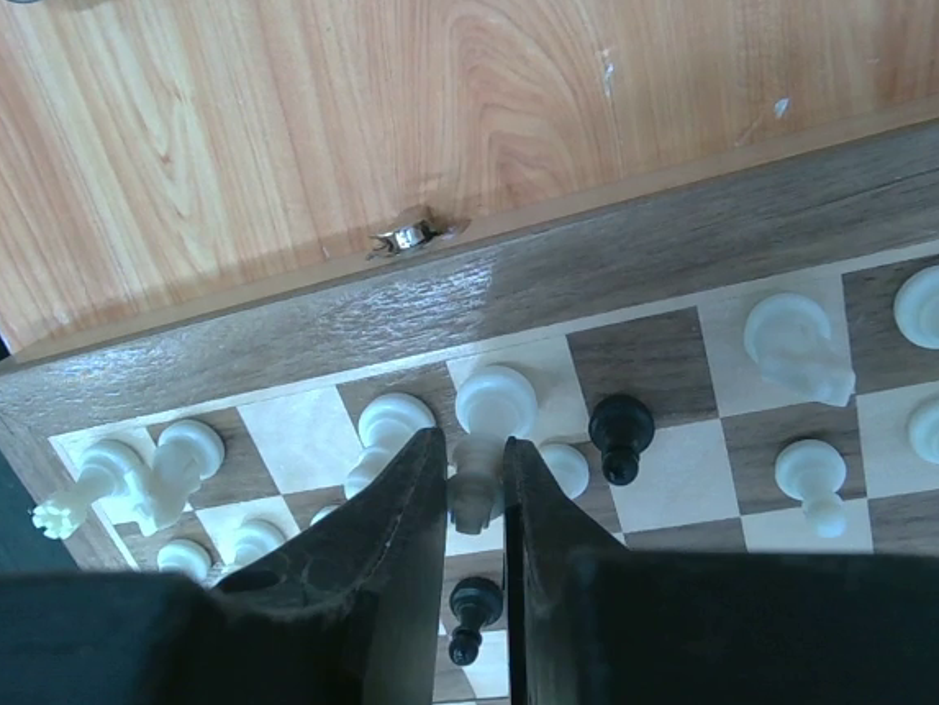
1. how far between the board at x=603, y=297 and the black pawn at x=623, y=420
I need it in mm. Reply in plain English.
Between the board at x=603, y=297 and the black pawn at x=623, y=420, the distance is 30 mm.
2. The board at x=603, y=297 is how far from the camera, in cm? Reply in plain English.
The range from the camera to the board at x=603, y=297 is 16 cm.
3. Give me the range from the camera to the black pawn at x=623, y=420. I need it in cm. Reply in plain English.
In this image, the depth of the black pawn at x=623, y=420 is roughly 17 cm.
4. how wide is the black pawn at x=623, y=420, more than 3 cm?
no
